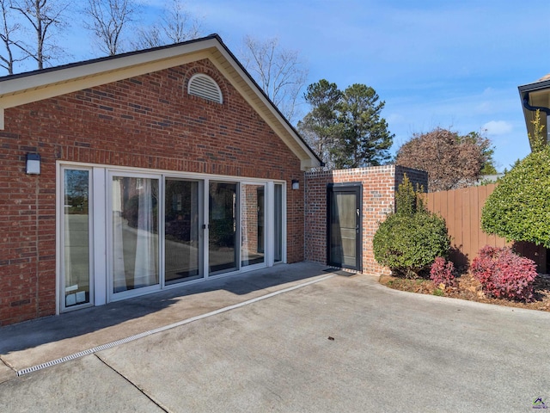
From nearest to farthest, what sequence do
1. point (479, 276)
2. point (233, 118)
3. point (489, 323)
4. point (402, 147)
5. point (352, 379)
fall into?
1. point (352, 379)
2. point (489, 323)
3. point (479, 276)
4. point (233, 118)
5. point (402, 147)

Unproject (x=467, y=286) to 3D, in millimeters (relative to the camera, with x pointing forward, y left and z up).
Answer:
(6070, -3771, -1554)

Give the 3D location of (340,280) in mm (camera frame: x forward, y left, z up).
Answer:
(7109, -1505, -1702)

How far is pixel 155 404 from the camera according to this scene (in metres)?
2.71

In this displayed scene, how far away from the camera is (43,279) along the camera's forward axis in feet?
15.3

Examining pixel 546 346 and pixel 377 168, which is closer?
pixel 546 346

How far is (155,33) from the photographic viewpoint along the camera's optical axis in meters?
18.1

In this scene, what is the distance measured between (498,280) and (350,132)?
19.9m

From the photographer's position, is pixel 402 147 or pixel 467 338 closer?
pixel 467 338

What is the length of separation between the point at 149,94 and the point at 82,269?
10.9 ft

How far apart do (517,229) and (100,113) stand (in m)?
7.29

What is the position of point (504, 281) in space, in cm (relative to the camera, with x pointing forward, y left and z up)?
(522, -386, -126)

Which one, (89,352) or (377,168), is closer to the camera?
(89,352)

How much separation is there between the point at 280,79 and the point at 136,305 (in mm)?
20996

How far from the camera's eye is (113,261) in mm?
5504

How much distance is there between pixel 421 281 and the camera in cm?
650

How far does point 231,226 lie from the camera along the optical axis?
24.2 feet

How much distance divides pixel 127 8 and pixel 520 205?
19465 mm

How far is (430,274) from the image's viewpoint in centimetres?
657

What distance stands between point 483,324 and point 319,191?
17.1 feet

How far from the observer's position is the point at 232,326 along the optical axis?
4.43 metres

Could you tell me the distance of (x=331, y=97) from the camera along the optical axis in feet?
80.7

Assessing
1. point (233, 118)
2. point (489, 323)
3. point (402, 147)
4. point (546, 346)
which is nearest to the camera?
point (546, 346)
